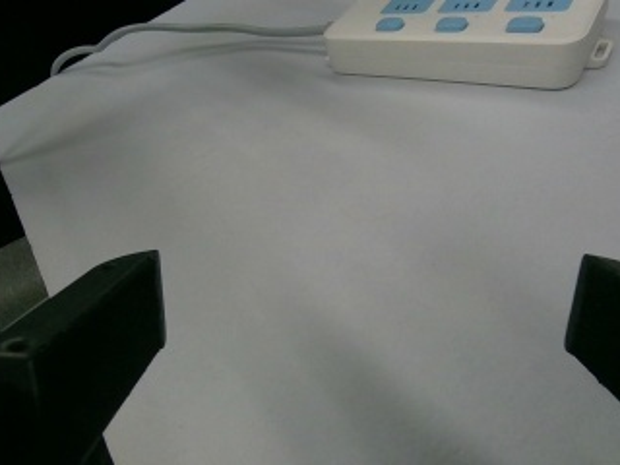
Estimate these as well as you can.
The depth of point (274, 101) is 315 millimeters.
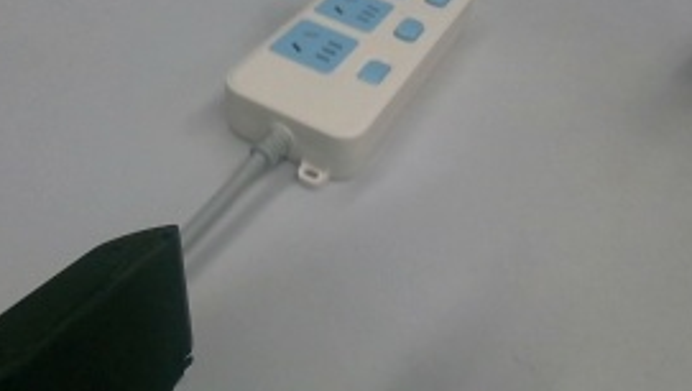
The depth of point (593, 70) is 338 millimeters.
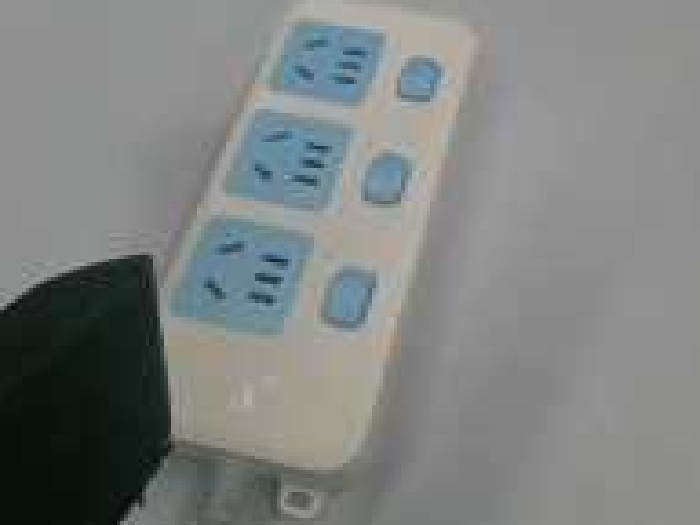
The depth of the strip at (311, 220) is 249 millimeters.
